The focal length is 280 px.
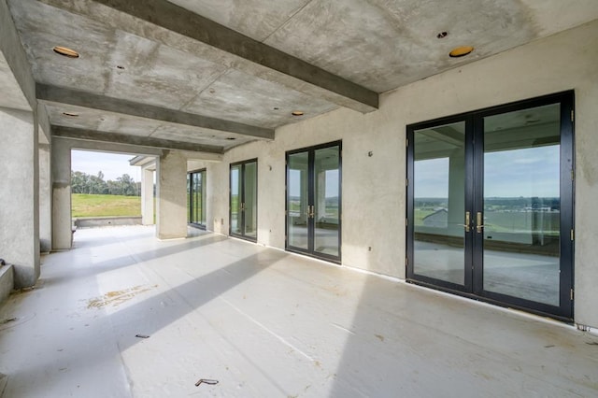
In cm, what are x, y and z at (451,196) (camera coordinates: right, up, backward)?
(227, 3, -411)

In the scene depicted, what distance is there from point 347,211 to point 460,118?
2520 mm

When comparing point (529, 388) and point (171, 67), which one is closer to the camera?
point (529, 388)

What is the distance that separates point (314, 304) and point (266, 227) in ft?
14.6

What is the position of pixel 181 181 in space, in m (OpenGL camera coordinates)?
(-3.98, 0.59, -9.36)

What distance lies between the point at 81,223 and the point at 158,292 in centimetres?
1137

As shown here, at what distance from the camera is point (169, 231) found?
916 cm

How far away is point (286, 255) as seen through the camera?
22.1 ft

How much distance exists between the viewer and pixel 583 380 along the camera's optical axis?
7.02ft

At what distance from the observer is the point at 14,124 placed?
4.04m

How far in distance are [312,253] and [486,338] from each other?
12.9ft

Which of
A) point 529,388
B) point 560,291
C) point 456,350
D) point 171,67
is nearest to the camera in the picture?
point 529,388

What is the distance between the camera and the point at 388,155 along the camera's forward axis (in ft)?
15.8

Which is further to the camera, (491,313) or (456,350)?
(491,313)

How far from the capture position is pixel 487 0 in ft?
8.46

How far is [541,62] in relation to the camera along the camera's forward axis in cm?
323

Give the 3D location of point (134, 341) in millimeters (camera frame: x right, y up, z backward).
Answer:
(-1592, -1376, -2664)

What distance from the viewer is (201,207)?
12.5 metres

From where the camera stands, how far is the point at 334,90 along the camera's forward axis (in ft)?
13.6

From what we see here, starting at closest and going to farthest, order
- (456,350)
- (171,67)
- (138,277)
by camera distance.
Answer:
(456,350)
(171,67)
(138,277)

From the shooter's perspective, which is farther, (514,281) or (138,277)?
(138,277)

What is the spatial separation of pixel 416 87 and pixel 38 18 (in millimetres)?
4803

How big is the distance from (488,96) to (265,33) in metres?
2.98
